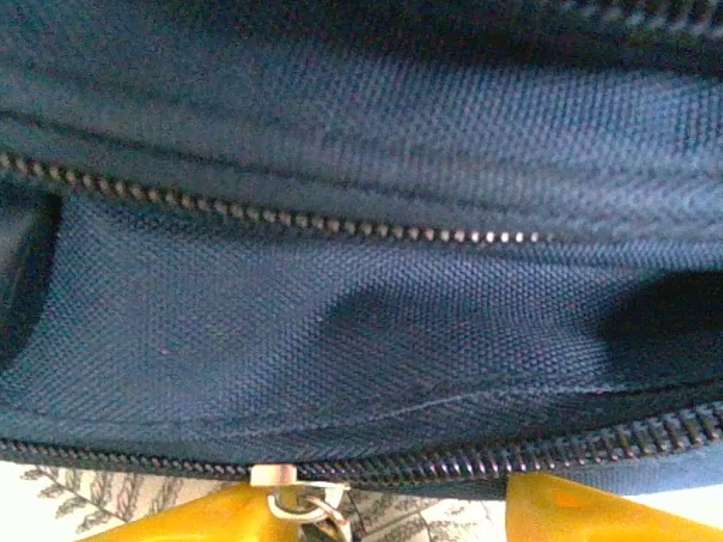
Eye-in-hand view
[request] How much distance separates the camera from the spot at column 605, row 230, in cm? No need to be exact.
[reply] Approximately 7 cm
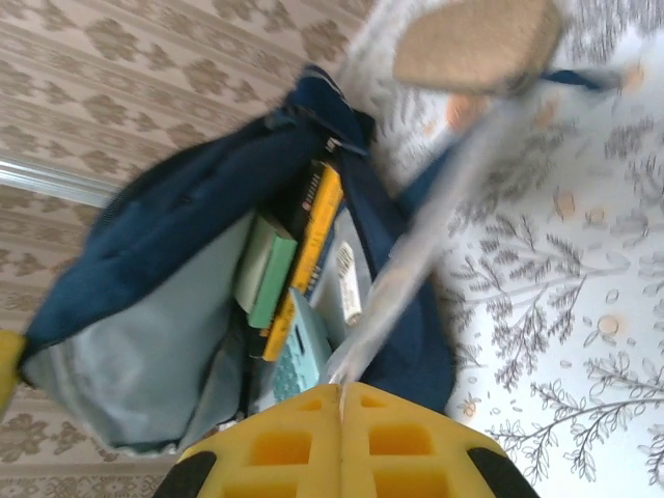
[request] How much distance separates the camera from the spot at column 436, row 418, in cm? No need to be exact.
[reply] Approximately 7 cm
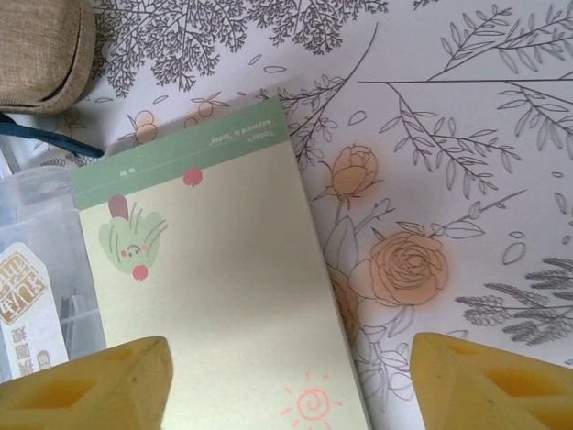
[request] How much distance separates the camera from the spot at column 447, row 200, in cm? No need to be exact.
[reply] Approximately 12 cm
